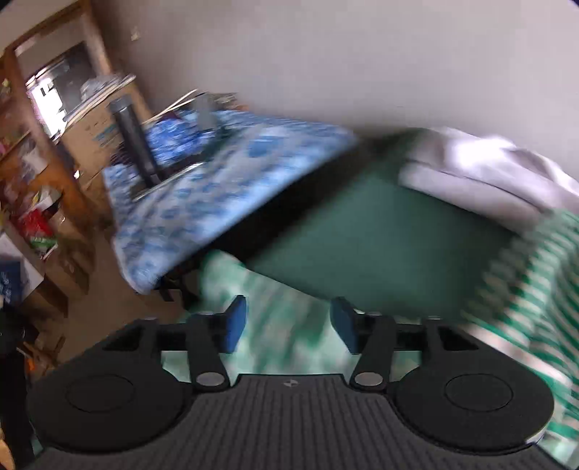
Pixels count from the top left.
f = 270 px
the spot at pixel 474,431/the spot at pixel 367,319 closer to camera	The spot at pixel 474,431
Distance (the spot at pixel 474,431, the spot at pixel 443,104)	356 millimetres
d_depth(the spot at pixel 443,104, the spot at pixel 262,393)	220 millimetres
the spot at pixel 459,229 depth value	229 millimetres
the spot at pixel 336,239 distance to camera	272 millimetres
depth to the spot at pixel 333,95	394 millimetres
